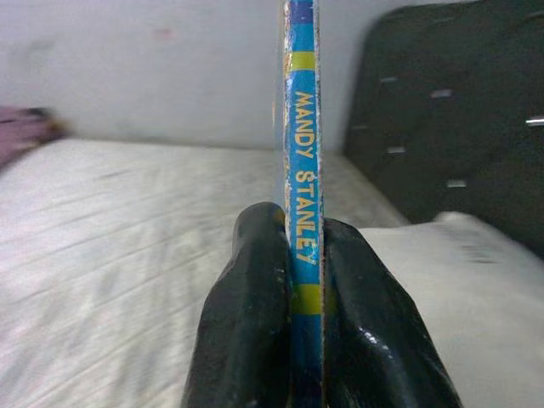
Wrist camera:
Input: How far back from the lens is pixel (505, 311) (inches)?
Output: Approximately 16.4 inches.
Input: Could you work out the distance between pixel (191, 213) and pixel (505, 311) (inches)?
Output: Approximately 25.9 inches.
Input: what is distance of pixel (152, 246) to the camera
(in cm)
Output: Approximately 71.6 centimeters.
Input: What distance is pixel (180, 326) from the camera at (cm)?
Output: Approximately 54.0 centimeters.
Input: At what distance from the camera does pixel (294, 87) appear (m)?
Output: Approximately 0.081 meters.
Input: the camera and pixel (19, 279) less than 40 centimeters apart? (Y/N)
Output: N.
